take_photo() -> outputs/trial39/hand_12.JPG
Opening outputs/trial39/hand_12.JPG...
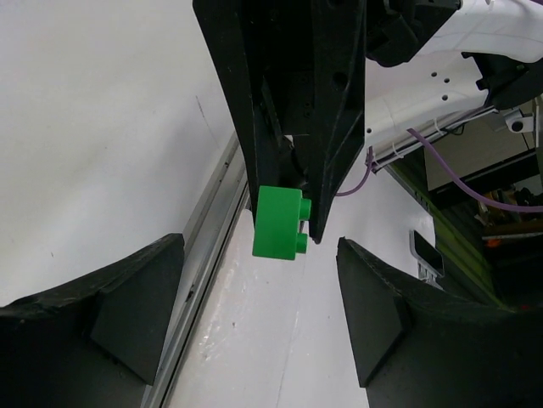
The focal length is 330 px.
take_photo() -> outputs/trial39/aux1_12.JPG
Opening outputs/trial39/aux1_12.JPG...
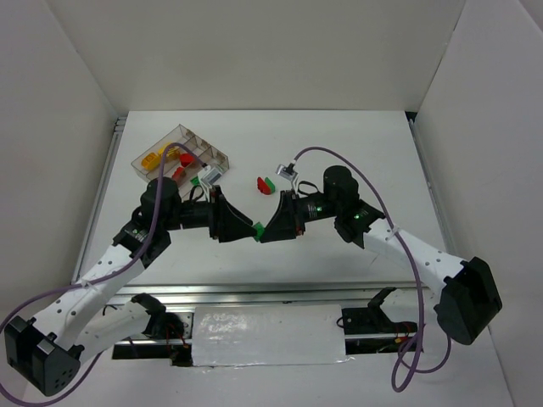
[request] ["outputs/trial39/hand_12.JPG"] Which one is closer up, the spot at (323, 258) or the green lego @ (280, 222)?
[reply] green lego @ (280, 222)
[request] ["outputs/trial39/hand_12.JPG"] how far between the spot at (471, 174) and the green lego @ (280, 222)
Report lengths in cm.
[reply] 364.8
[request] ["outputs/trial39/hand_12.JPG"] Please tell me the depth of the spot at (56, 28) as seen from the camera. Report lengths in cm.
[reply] 42.9
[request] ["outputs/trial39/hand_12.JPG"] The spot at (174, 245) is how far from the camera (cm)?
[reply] 13.9
